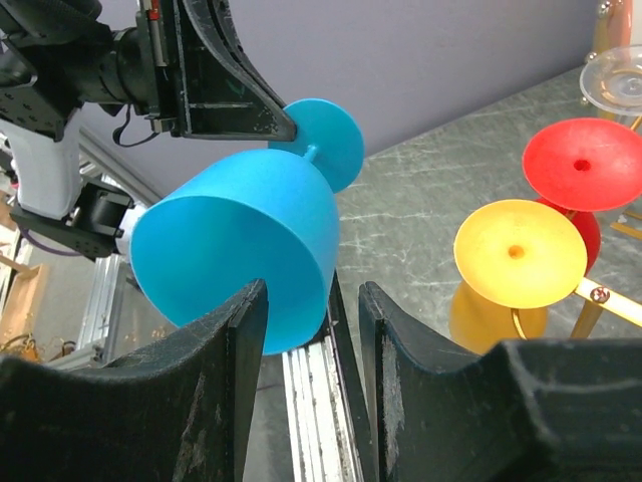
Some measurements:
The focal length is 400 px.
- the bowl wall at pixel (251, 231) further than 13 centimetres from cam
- Yep
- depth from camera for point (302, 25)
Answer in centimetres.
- ~62.3 centimetres
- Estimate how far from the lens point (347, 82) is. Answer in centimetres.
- ~71.5 centimetres
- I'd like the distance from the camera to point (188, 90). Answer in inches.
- ~10.8 inches
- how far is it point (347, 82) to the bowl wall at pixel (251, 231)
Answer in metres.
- ~0.584 metres
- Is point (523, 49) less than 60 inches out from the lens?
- Yep
